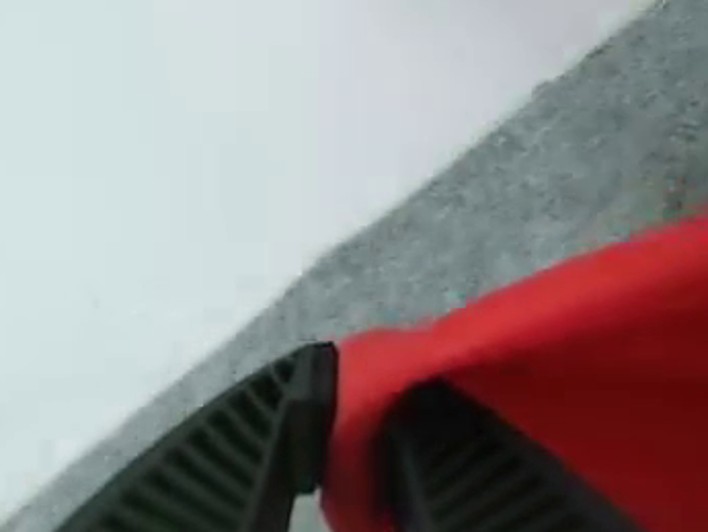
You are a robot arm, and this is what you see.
What distance is the surface at (507,243) from the camera at? Measure in centimetres. 32.9 cm
What distance is the surface at (458,514) from the camera at? Measure in centimetres. 10.0 cm
What distance is the surface at (436,31) from the camera at? Measure in centimetres. 31.7 cm
